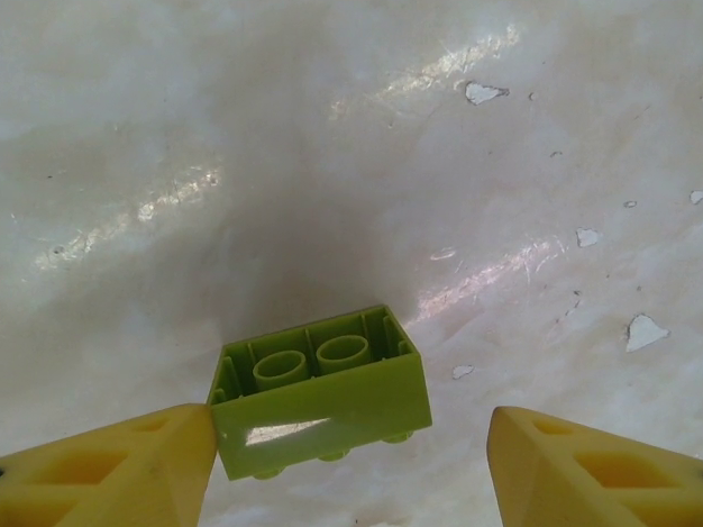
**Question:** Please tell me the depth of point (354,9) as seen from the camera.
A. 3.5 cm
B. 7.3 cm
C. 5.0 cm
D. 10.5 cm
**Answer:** D

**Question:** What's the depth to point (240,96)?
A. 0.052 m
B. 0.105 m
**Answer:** B

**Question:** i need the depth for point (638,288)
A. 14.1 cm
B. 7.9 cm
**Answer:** A

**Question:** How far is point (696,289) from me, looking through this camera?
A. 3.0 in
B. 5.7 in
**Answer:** B

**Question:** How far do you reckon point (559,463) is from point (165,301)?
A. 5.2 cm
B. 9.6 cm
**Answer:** B

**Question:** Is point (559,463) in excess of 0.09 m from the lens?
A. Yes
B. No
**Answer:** B

